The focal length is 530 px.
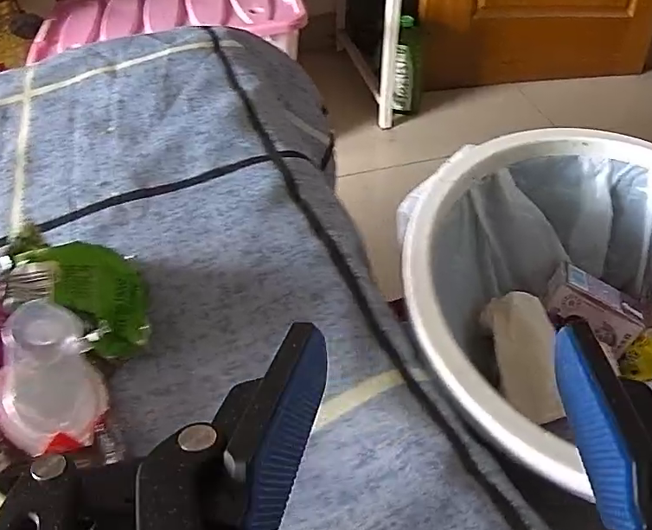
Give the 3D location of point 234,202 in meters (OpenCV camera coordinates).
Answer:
(-0.048, -0.031, 0.275)

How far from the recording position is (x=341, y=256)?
0.249 metres

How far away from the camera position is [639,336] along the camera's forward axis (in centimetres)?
32.1

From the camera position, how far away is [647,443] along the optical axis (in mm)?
71

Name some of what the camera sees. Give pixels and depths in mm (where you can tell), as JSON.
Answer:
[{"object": "pink-lidded storage box", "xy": [173, 15], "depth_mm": 901}, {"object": "clear plastic cup", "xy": [45, 386]}, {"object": "blue checked bedspread", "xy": [105, 143], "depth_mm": 316}, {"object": "green bottle", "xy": [405, 67], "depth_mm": 1108}, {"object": "white trash bin", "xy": [450, 352], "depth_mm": 213}, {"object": "green wrapper", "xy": [92, 286], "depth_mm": 200}]

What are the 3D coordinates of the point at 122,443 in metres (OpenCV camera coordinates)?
(-0.082, 0.071, 0.190)

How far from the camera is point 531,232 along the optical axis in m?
0.338

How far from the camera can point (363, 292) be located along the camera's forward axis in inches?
9.35

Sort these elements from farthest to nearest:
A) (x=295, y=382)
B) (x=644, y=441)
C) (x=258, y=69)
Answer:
(x=258, y=69) > (x=295, y=382) > (x=644, y=441)

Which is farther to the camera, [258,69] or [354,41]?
[354,41]

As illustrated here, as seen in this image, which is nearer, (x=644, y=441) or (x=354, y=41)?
(x=644, y=441)

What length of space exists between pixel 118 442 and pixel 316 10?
135.9 cm

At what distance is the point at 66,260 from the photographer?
197 millimetres

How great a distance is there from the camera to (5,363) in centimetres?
18.3

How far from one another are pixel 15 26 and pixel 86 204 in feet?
3.685

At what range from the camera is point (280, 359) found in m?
0.108

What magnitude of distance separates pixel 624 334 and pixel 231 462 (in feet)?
1.072

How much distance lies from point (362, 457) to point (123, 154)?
0.225m
